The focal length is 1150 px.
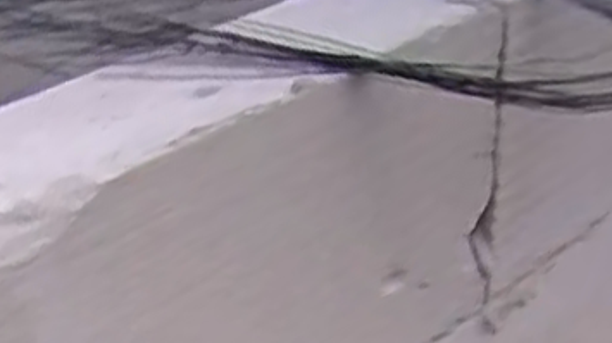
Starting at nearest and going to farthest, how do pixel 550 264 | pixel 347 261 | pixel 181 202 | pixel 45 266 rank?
1. pixel 45 266
2. pixel 181 202
3. pixel 347 261
4. pixel 550 264

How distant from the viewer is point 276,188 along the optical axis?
1.696 feet

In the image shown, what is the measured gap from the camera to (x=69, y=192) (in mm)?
425

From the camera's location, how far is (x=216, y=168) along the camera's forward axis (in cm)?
48.1

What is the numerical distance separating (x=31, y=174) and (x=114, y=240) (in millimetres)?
40

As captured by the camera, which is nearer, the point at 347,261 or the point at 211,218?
the point at 211,218

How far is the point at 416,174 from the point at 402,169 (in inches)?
0.76

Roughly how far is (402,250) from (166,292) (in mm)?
190

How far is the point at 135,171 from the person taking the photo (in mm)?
439

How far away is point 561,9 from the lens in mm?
644

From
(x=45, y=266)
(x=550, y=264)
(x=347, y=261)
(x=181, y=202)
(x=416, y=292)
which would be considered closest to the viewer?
(x=45, y=266)

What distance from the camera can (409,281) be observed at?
25.22 inches

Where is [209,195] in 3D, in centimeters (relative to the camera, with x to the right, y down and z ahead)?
(-4.1, 1.0, 48.4)

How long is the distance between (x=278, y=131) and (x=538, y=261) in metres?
0.31

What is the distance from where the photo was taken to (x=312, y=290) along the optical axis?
56.7 centimetres

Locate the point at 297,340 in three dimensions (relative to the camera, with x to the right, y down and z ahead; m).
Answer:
(-0.004, 0.084, 0.570)

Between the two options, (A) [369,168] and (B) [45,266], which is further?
(A) [369,168]

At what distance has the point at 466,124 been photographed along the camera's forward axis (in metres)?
0.63

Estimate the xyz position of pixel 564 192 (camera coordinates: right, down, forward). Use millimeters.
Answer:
(169, 14, 760)

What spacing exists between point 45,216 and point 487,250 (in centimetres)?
35.0

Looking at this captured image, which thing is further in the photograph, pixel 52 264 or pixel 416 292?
pixel 416 292

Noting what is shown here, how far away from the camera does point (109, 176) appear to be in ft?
1.42

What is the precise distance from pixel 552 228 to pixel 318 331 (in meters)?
0.24
